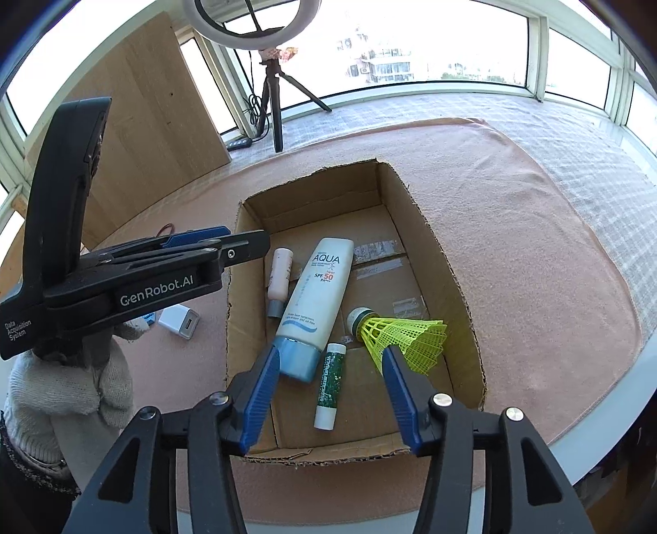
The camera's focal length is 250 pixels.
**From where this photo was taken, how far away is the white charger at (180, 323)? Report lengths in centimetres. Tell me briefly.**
The depth is 25.1 cm.

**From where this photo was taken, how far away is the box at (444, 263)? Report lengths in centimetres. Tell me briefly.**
The depth is 17.2 cm.

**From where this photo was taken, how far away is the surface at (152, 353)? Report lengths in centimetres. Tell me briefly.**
The depth is 26.7 cm.

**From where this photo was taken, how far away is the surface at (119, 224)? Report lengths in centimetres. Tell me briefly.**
The depth is 49.0 cm.

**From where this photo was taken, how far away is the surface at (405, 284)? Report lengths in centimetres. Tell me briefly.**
The depth is 23.4 cm.

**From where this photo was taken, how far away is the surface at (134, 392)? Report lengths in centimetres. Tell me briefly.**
The depth is 24.2 cm.

